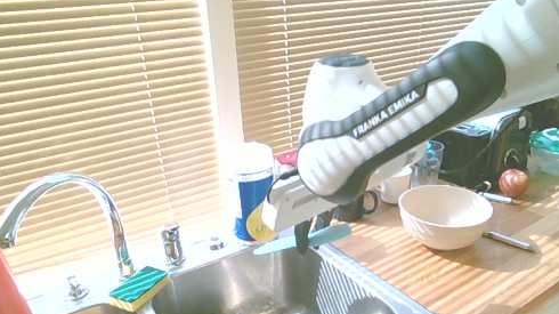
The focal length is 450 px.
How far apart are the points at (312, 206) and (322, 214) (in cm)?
5.8
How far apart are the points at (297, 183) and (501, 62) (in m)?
0.339
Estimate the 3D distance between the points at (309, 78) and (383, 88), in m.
0.098
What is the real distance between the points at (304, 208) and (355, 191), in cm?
19.2
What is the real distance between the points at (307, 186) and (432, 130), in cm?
26.8
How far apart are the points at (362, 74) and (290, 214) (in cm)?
22.9
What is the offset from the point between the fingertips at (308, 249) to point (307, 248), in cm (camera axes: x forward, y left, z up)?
-2.6, 0.4, 0.6
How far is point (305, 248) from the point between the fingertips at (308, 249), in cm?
3.0
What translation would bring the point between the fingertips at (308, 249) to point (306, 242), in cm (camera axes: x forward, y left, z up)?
-3.8, 0.7, 1.8
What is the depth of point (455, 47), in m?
0.401
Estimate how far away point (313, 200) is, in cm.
69.2
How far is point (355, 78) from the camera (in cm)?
56.7
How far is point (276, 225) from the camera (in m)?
0.668
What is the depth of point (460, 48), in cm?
39.3
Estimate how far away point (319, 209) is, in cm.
71.6
